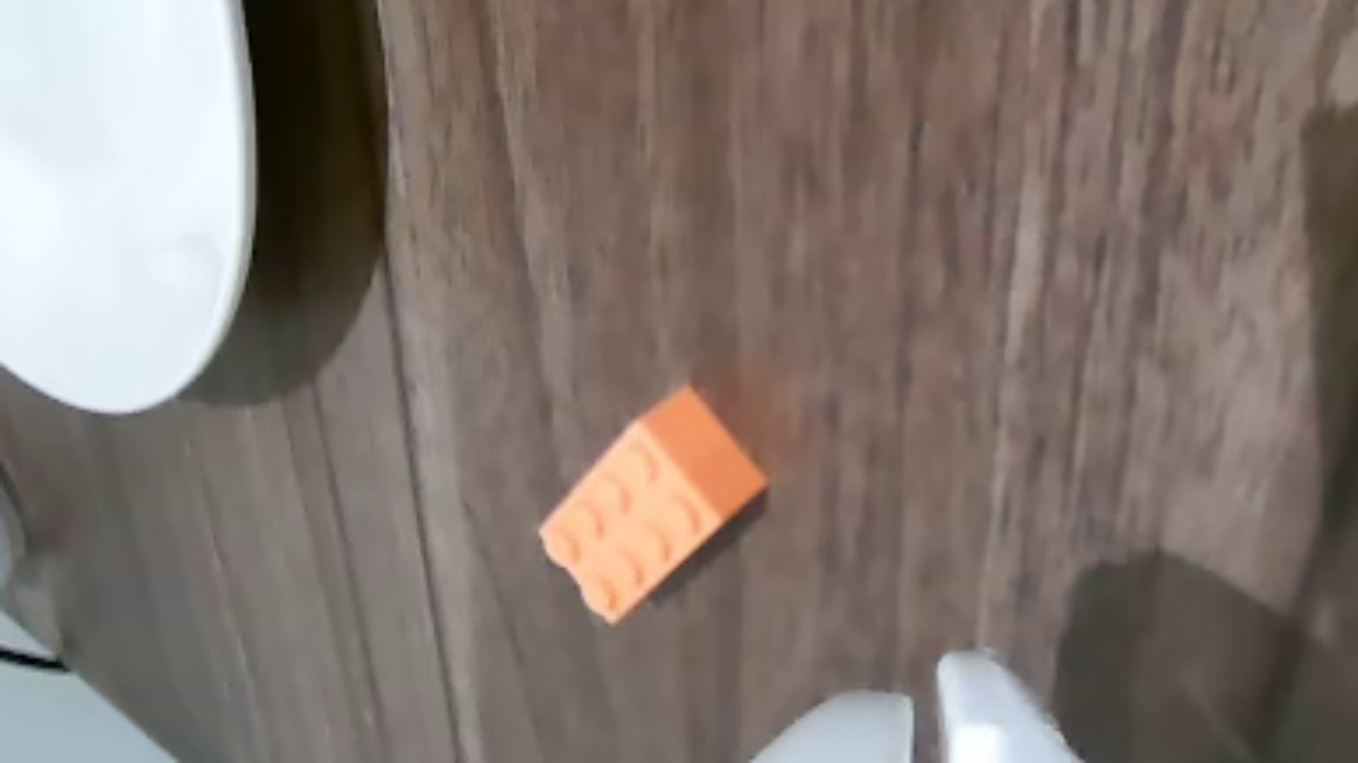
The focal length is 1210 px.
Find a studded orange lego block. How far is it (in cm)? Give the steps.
Pixel: (656, 505)
Edge pixels: (603, 452), (696, 557)
Size in the image = √((696 − 603)² + (557 − 452)²) = 140 px
True size ≈ 1.7 cm
Depth = focal length × true size ÷ size in the image = 1210 × 1.7 ÷ 140 = 14.7 cm
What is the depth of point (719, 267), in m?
0.137
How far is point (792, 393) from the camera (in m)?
0.137
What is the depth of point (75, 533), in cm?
27.7
